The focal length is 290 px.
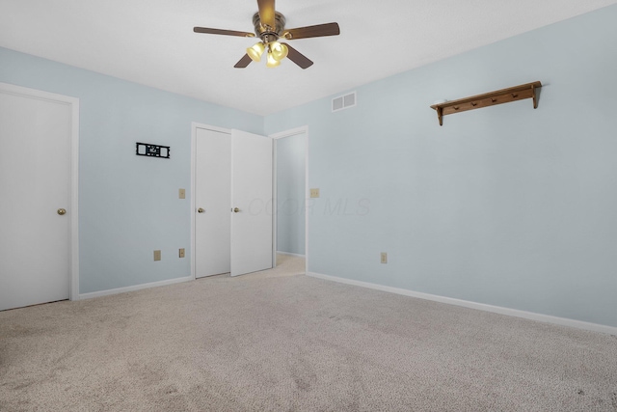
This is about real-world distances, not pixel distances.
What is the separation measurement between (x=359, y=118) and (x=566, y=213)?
2.21 m

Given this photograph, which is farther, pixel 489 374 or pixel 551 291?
pixel 551 291

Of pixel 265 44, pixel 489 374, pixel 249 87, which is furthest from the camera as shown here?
pixel 249 87

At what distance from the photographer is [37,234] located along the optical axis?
285 centimetres

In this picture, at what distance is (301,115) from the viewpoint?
4.21 meters

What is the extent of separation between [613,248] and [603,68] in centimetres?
133

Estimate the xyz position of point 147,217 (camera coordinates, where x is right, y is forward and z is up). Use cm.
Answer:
(-193, 346, -14)

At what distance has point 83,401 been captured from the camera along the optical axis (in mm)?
1380

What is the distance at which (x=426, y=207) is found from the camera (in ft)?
9.85

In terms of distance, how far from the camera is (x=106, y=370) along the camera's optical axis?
165 cm

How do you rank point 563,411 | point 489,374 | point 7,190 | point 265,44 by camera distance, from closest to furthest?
point 563,411 < point 489,374 < point 265,44 < point 7,190

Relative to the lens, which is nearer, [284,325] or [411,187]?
[284,325]

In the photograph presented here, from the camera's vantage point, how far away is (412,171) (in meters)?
3.12

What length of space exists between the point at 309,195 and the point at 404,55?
6.66ft

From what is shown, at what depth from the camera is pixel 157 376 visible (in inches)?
62.5

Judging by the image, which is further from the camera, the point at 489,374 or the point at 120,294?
the point at 120,294

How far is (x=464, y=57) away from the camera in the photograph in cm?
279

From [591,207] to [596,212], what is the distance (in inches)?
1.7

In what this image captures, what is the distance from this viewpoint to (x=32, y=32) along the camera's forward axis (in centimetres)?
242

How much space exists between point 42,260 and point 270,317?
2382mm

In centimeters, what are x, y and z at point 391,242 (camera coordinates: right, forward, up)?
(93, 325, -41)

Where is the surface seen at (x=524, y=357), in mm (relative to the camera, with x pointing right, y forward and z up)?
(1336, 1793, -934)

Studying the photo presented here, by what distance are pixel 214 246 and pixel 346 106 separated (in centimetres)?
260
